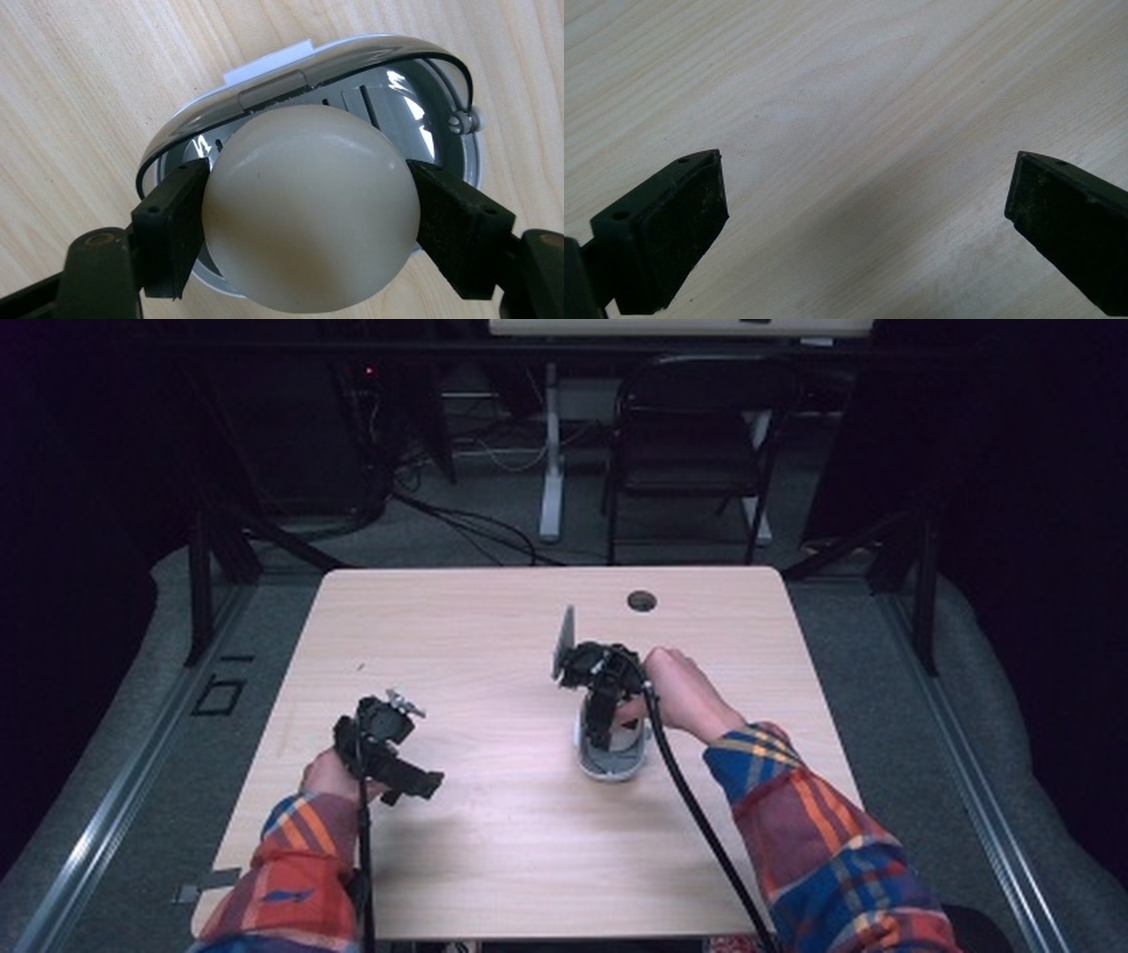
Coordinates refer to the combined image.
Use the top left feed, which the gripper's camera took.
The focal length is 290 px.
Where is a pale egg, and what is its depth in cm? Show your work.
Pixel: (309, 212)
Opposite edges: (202, 209), (419, 209)
Size in pixels = 419 - 202 = 217 px
True size ≈ 6.0 cm
Depth = focal length * true size / size in pixels = 290 * 6.0 / 217 = 8.0 cm
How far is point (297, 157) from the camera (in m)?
0.07
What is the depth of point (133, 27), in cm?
13.8
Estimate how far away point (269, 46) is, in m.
0.14
